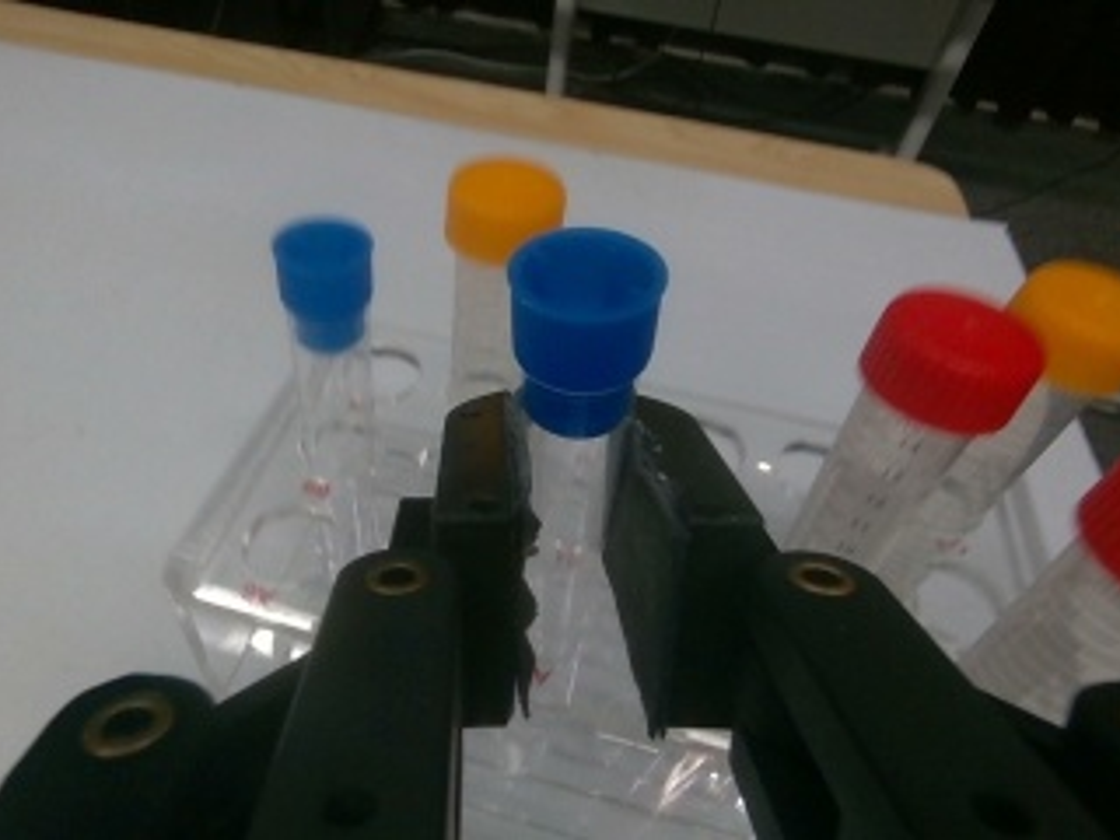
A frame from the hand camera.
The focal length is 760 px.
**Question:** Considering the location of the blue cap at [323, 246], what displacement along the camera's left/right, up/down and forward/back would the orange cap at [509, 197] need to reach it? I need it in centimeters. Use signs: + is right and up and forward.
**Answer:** (-3.0, -1.0, -0.7)

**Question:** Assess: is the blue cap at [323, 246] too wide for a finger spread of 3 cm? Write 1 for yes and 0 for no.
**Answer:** 0

